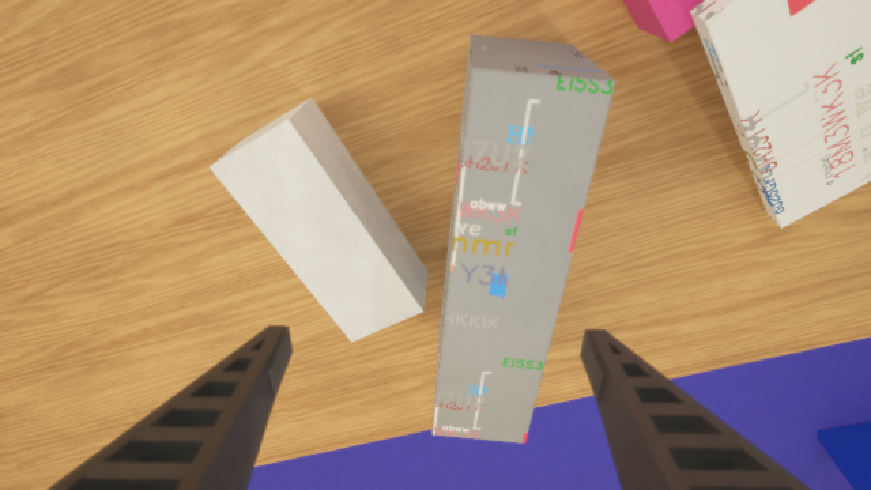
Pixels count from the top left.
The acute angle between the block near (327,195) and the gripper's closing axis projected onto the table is 60°.
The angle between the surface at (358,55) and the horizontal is 0°.
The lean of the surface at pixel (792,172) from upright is 72°.
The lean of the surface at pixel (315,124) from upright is 0°.
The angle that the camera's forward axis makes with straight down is 30°.
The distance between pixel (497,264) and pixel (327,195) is 8.9 cm.
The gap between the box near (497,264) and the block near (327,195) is 1.0 cm.
